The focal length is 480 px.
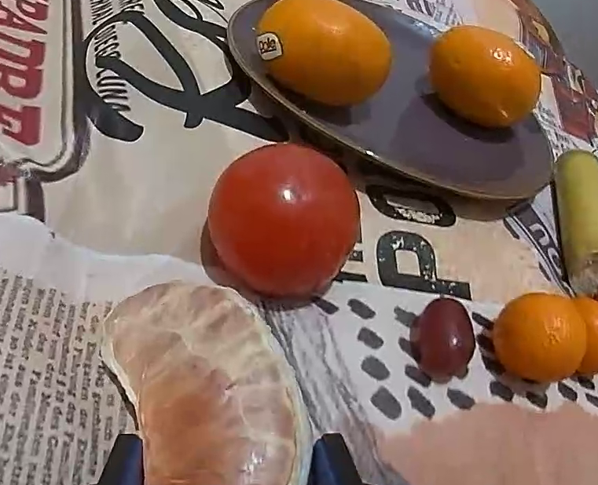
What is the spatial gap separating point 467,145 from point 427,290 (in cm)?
11.1

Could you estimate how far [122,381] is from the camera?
0.12 m

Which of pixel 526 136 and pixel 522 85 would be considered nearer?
pixel 522 85

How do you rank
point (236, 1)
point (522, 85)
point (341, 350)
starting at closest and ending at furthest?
point (341, 350) < point (522, 85) < point (236, 1)

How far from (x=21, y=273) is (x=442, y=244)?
0.523ft

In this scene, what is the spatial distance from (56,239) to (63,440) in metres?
0.07

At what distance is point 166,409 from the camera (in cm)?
10.8

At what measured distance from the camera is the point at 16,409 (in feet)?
0.34

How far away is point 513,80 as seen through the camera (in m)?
0.24

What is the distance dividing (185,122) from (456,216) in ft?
0.41

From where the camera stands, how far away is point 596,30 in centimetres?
156.2

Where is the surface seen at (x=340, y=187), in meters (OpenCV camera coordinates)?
(0.013, -0.017, 0.152)

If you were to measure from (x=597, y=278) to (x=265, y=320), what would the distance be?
0.17 meters

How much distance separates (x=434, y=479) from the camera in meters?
0.13

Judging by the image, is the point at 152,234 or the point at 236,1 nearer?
the point at 152,234

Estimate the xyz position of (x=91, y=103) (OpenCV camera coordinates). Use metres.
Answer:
(-0.085, -0.062, 0.187)

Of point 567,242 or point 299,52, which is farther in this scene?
point 567,242

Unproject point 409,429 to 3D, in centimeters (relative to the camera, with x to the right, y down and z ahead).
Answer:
(3.6, 5.7, 14.0)

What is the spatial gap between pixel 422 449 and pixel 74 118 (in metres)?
0.18

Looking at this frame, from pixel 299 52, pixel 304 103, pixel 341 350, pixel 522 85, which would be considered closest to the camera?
pixel 341 350

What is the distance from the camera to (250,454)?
9.9 centimetres

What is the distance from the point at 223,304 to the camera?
0.417 ft

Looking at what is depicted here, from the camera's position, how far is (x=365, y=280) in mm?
179
